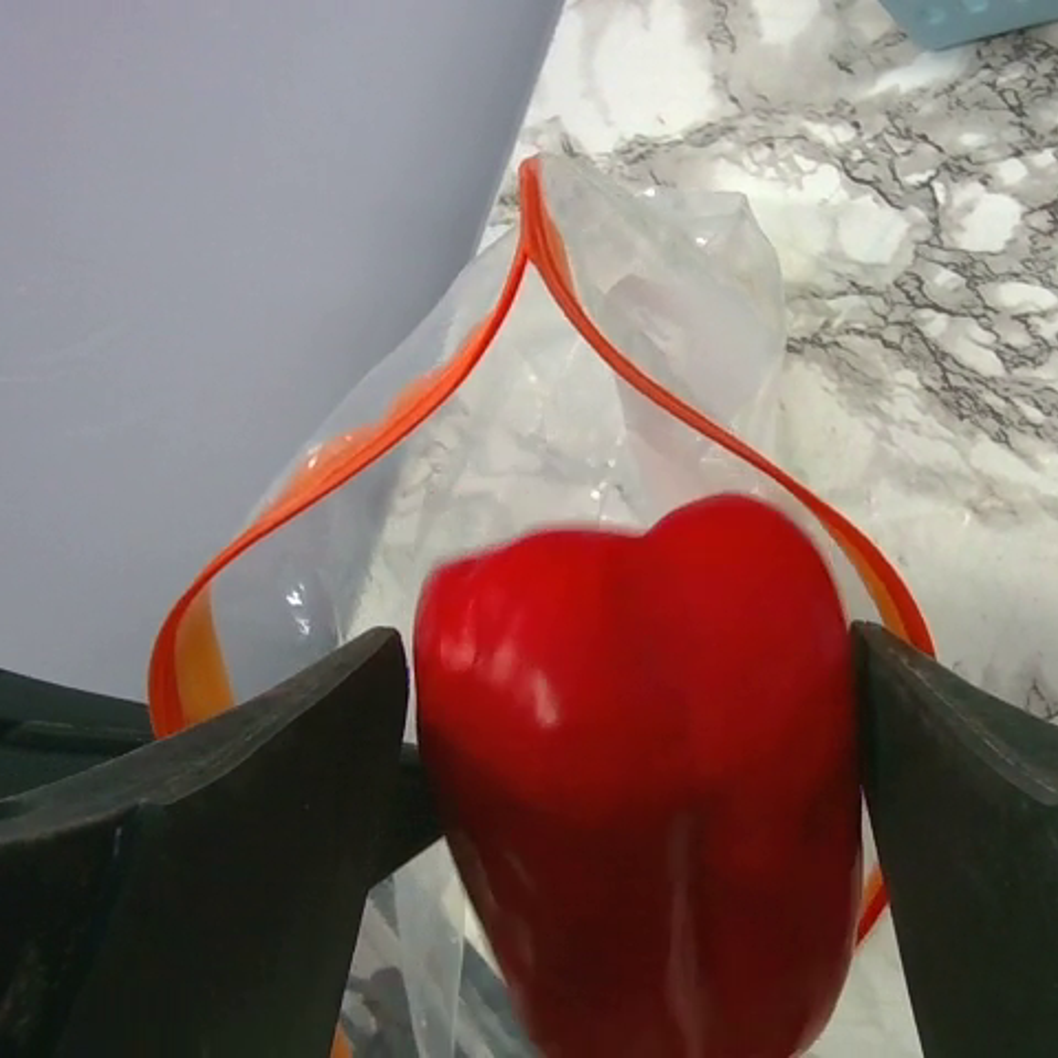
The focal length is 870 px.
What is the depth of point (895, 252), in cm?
31.5
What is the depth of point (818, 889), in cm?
13.0
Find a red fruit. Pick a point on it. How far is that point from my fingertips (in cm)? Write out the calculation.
Where the fingertips would meet: at (622, 648), depth ≈ 14.9 cm
Red fruit: at (635, 699), depth ≈ 11.9 cm
Forward = object depth - fingertip depth = 11.9 - 14.9 = -3.0 cm
Right of the fingertips ≈ 0.3 cm
Down from the fingertips ≈ 0.3 cm
Total distance = √(forward² + right² + down²) = √((-3.0)² + 0.3² + 0.3²) = 3.0 cm
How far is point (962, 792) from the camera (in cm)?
9.1
